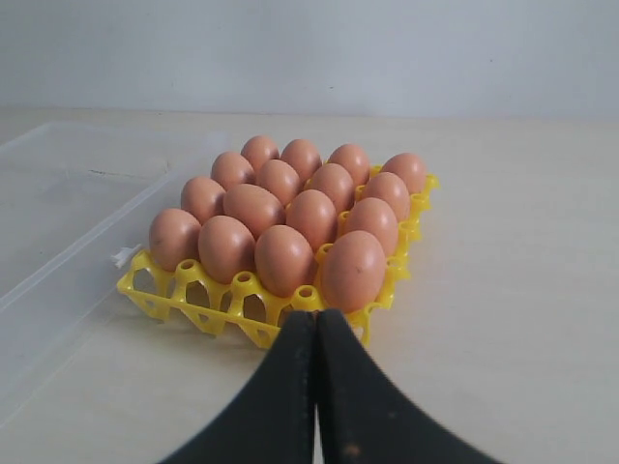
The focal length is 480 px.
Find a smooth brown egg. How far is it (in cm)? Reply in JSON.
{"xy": [230, 169], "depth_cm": 43.8}
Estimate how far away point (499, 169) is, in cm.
54.3
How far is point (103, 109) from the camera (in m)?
0.80
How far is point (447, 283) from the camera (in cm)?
38.9
